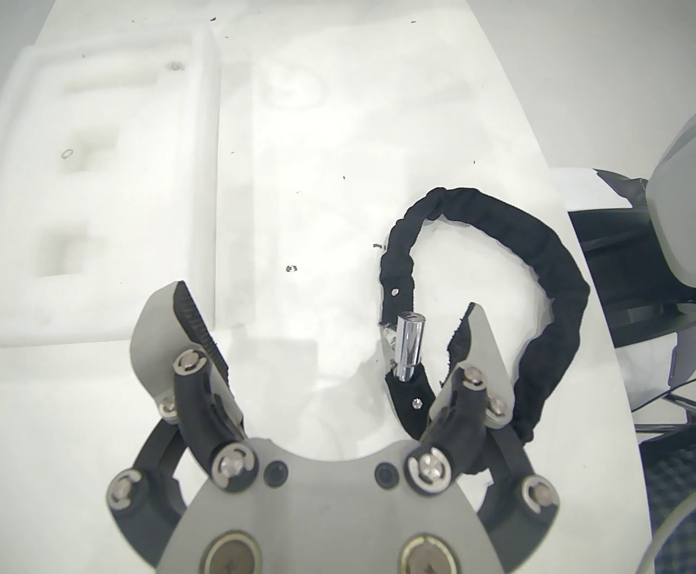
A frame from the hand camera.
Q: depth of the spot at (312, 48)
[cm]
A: 29.4 cm
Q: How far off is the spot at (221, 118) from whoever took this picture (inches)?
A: 10.2 in
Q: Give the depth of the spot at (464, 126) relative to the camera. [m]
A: 0.278 m
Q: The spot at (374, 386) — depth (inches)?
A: 8.0 in
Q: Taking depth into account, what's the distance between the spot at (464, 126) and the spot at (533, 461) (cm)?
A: 32.9 cm
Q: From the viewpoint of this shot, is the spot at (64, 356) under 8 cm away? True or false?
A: False
